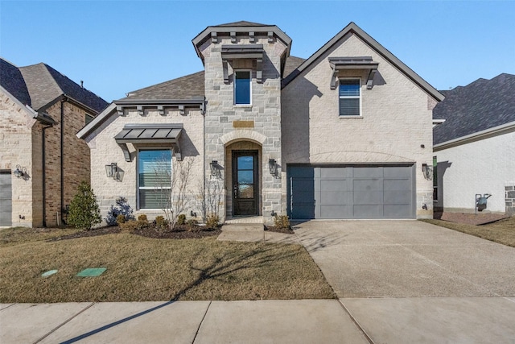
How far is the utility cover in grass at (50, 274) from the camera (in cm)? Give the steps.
Endpoints: (41, 276), (57, 269)
Real span ≈ 33.2 cm
Span in pixels = √((57 - 41)² + (276 - 269)²) = 17 px
Focal length ≈ 260 px
Distance = focal length × real span / span in pixels = 260 × 33.2 / 17 = 507.8 cm
